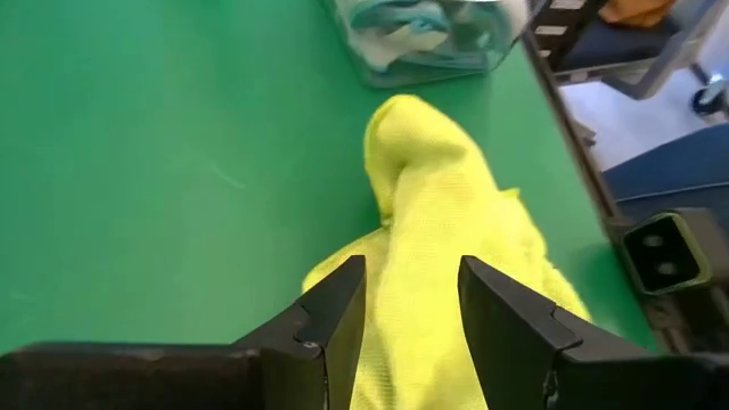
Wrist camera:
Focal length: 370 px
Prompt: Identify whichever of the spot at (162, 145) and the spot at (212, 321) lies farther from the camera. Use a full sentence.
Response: Between the spot at (162, 145) and the spot at (212, 321), the more distant from the lens is the spot at (162, 145).

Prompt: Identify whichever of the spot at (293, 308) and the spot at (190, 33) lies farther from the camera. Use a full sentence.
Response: Between the spot at (293, 308) and the spot at (190, 33), the more distant from the lens is the spot at (190, 33).

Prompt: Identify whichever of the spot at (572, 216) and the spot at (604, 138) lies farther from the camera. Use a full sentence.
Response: Between the spot at (572, 216) and the spot at (604, 138), the more distant from the lens is the spot at (604, 138).

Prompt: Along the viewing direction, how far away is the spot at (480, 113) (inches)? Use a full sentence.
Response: The spot at (480, 113) appears at a camera distance of 12.1 inches.

